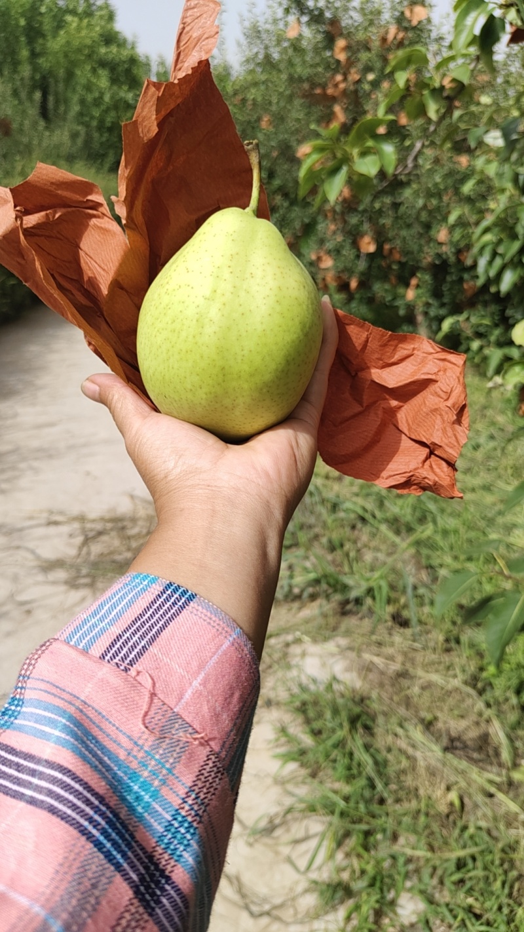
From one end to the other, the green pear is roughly 0.123 meters.
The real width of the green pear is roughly 0.077 meters.
